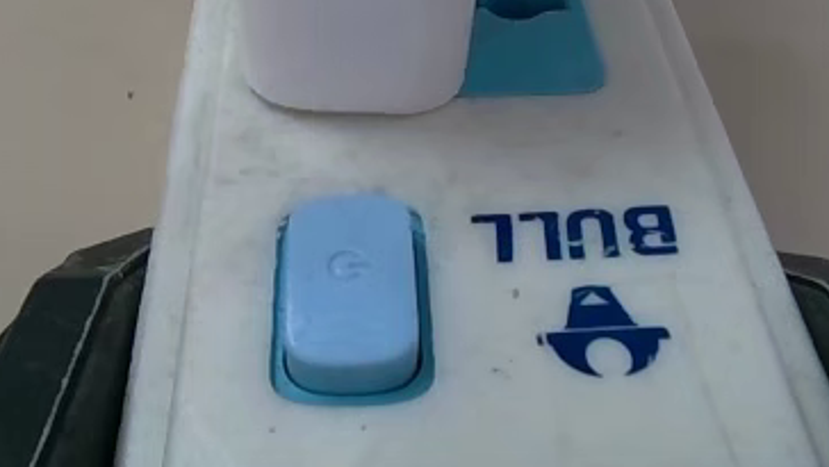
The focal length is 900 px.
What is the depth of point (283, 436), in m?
0.07
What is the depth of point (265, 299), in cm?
7.3
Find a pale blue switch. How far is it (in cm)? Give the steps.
Position in the image: (347, 251)
Opposite edges: (278, 299), (415, 291)
Apparent span = √((415 − 278)² + (299 − 291)²) = 137 px
Actual span ≈ 1.1 cm
Depth = focal length × actual span ÷ apparent span = 900 × 1.1 ÷ 137 = 7.2 cm
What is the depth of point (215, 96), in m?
0.09
